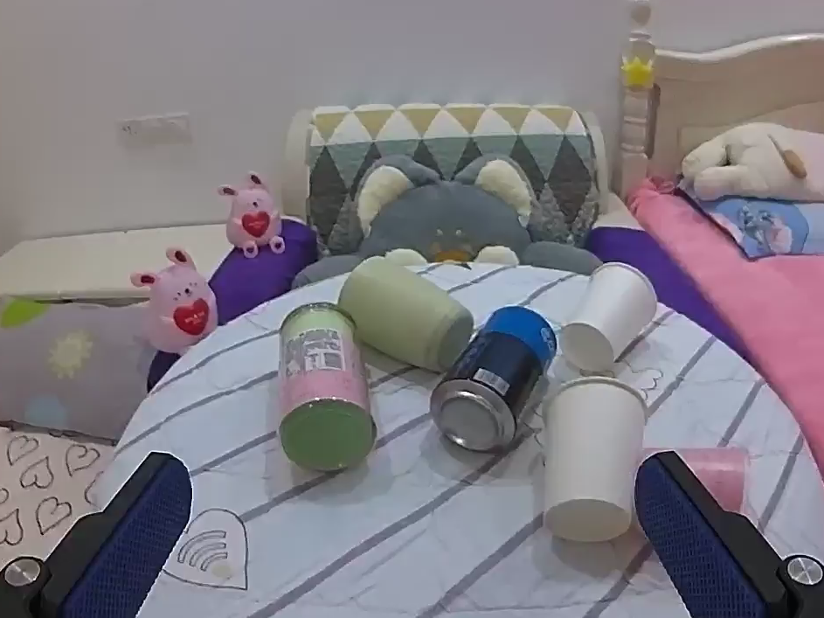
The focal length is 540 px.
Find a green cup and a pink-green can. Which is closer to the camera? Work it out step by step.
Green cup: pixel (404, 312), depth ≈ 45.6 cm
Pink-green can: pixel (325, 386), depth ≈ 35.1 cm
Comparison: 35.1 < 45.6
Answer: pink-green can
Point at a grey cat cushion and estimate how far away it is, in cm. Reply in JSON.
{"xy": [443, 225], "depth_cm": 107.7}
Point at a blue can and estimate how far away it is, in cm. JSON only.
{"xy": [496, 378], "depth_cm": 36.5}
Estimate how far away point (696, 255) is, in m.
1.002
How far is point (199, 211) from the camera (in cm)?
148.2
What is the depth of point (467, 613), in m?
0.263
